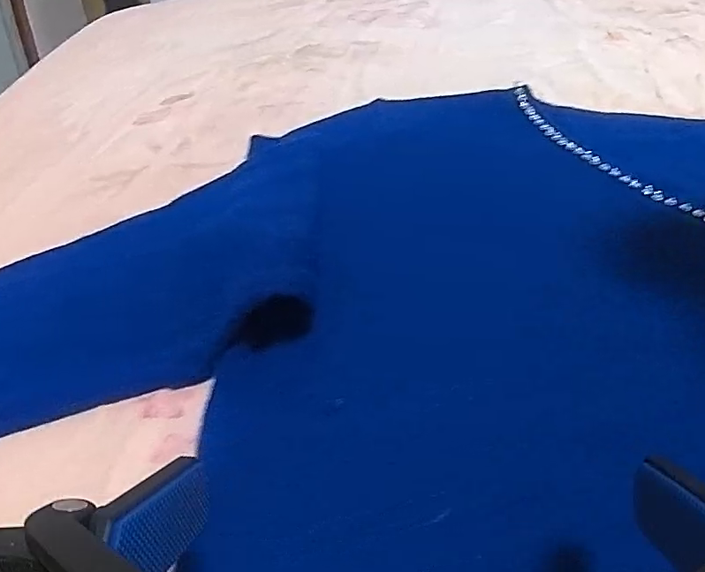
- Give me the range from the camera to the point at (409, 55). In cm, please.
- Approximately 47.0 cm.
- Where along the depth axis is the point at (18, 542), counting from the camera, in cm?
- Depth: 8.8 cm.
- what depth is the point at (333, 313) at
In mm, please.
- About 258 mm from the camera.
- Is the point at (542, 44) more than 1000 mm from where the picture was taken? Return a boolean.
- false
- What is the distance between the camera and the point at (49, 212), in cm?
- I'd say 35.4 cm.
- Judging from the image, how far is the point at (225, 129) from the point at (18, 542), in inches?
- Roughly 13.6 in in a straight line.
